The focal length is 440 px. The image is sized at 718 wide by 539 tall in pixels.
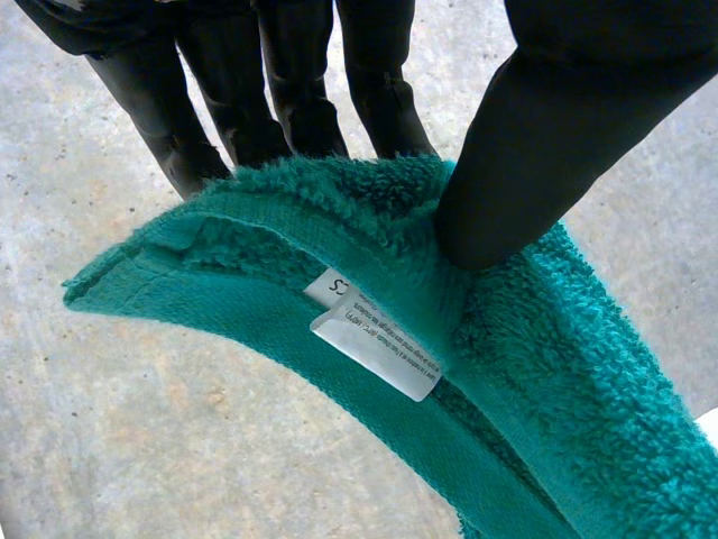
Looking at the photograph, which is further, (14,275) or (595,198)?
(595,198)

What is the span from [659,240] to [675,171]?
0.489 feet

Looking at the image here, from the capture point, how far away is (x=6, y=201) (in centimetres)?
65.1

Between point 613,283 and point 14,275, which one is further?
point 613,283

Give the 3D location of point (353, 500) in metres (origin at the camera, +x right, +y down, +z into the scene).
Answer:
(-0.010, 0.363, 0.701)

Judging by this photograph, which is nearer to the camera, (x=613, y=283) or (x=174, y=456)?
(x=174, y=456)

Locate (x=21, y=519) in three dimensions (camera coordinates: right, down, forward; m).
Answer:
(-0.473, 0.345, 0.613)

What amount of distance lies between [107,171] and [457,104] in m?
0.626

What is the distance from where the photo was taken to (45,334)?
647 millimetres

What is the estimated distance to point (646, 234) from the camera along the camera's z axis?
87.5 cm

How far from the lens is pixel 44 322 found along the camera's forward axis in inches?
25.53

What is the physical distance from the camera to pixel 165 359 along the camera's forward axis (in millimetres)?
678

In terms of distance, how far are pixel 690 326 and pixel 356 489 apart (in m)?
0.741

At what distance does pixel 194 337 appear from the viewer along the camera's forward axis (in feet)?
2.272

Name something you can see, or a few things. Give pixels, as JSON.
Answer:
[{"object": "small white label", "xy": [375, 345]}]

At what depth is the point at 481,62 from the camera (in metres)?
0.856

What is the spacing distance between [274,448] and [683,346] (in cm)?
82.2

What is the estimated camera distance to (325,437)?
703mm
